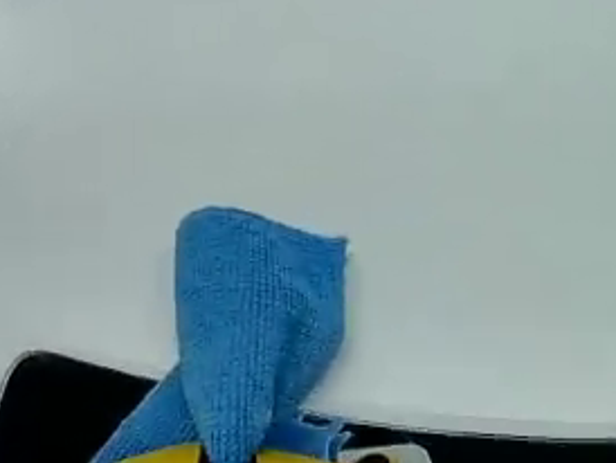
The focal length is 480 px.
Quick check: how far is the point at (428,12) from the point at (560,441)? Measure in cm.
Estimated: 19.7 cm.

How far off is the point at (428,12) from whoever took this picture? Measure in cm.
Depth: 21.7 cm.

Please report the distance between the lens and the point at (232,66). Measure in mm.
The depth is 216 mm.

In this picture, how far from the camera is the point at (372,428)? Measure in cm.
Close to 12.9 cm.

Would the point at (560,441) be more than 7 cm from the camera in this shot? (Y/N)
Y

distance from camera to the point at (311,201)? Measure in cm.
Around 17.4 cm.

